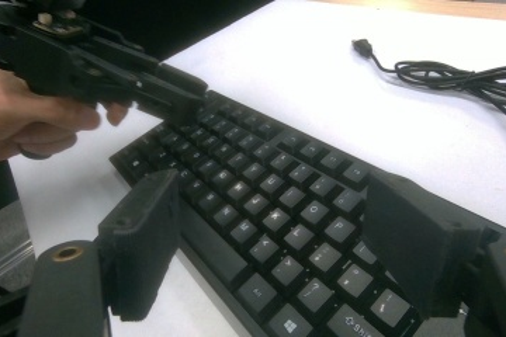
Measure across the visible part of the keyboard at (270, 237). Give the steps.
True span ≈ 12.4 cm
Endpoints: (212, 285), (364, 162)
Span in pixels = √((364 - 212)² + (285 - 162)²) = 196 px
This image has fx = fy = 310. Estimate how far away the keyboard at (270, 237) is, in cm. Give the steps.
Distance from the camera = focal length × true span / span in pixels = 310 × 12.4 / 196 = 19.6 cm
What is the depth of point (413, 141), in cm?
23.7
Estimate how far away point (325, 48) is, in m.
0.38
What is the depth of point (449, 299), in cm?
7.1
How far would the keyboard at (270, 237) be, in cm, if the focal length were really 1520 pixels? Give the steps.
Distance from the camera = focal length × true span / span in pixels = 1520 × 12.4 / 196 = 96.2 cm
